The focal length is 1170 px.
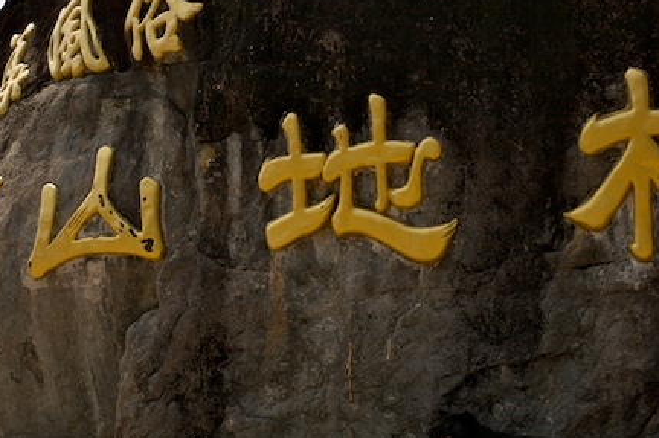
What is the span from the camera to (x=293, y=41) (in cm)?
751

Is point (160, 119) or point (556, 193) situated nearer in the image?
point (556, 193)

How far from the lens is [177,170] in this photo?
8001mm

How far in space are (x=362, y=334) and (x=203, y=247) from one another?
1266 mm

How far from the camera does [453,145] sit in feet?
22.9

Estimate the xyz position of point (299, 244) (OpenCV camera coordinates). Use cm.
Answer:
(-18, 16, 726)

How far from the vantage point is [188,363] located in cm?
736

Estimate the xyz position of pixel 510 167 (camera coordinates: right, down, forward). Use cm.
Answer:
(105, -30, 685)

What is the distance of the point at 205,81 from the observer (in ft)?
25.5

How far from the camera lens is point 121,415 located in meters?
7.56

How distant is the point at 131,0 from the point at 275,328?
2971mm

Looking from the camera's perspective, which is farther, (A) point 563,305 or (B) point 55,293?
(B) point 55,293

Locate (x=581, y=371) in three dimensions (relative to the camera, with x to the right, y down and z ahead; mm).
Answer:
(1395, 843, 6529)

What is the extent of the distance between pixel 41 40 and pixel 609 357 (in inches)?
224

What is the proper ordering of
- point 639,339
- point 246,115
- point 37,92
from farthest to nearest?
point 37,92 > point 246,115 > point 639,339

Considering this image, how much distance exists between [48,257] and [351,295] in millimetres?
2665

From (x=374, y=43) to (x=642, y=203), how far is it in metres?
1.93

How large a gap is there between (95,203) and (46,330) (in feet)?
3.57

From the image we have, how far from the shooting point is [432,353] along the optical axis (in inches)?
268

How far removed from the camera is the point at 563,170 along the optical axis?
6741 mm

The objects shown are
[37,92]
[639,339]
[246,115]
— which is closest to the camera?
[639,339]

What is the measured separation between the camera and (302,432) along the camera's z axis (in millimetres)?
7009
